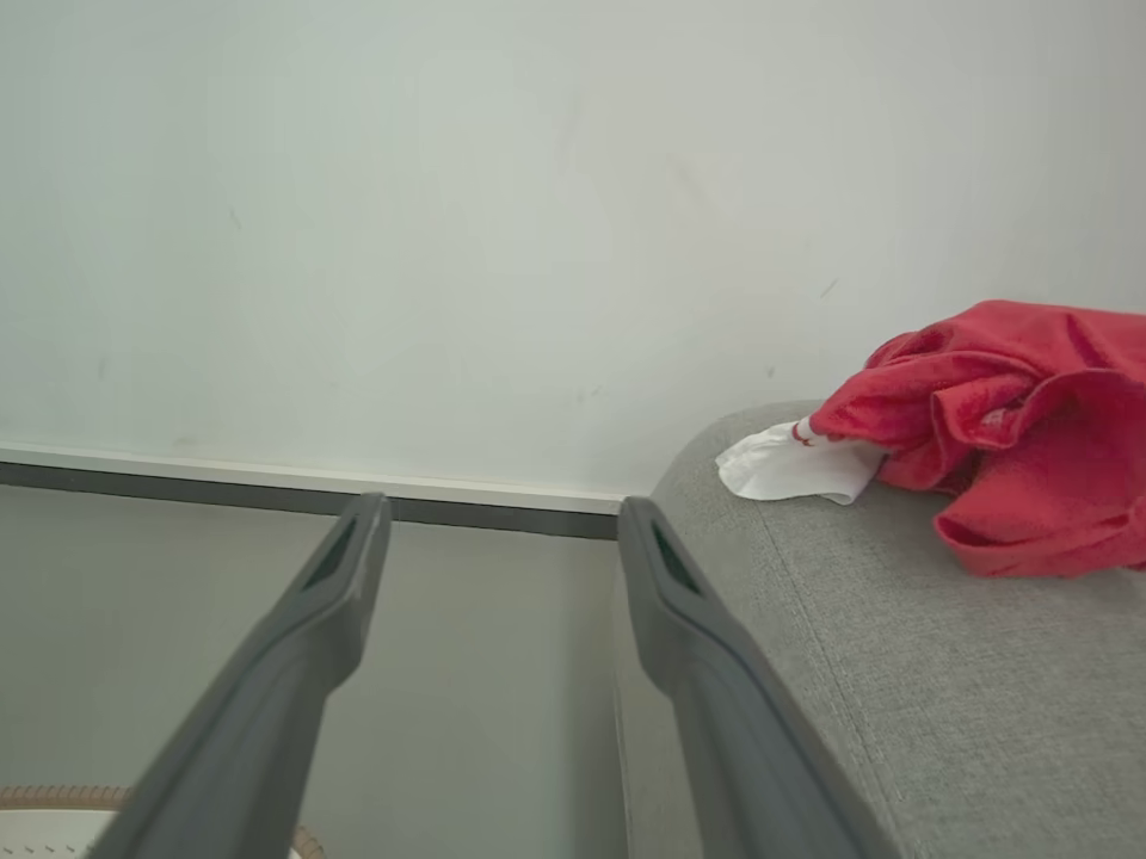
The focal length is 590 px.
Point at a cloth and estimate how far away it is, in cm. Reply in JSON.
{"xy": [1072, 415], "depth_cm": 19.0}
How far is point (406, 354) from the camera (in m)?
0.638
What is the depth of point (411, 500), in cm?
73.7
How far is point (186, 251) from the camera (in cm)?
59.2
